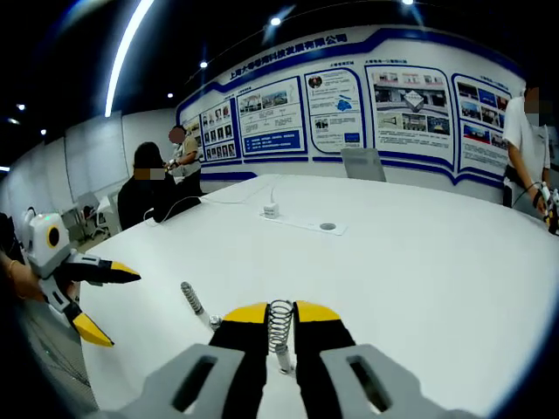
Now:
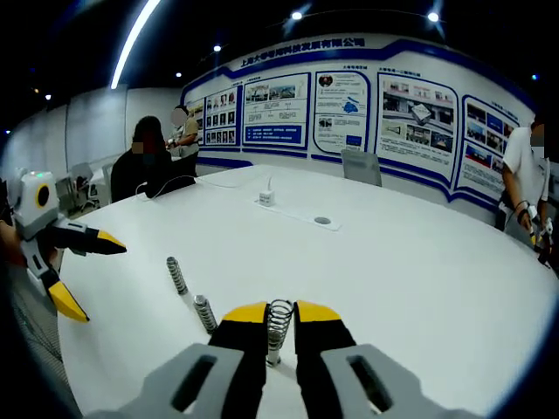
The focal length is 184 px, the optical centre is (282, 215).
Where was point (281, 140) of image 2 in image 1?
[281, 146]
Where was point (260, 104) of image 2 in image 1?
[255, 114]
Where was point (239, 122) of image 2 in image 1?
[237, 134]
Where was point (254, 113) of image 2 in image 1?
[250, 123]
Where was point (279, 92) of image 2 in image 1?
[271, 100]
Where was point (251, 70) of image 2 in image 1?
[240, 81]
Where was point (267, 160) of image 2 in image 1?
[269, 168]
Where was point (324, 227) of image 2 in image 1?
[329, 232]
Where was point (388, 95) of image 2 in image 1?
[378, 87]
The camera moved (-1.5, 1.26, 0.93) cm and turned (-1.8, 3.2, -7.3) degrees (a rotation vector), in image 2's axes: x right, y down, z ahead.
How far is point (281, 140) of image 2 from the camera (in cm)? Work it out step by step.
Same point in image 1: (281, 146)
Lens distortion: too large to triangulate
Depth by eye: about 243.1 cm
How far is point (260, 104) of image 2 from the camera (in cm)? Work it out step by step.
Same point in image 1: (255, 114)
Lens distortion: too large to triangulate
Depth by eye: about 238.4 cm
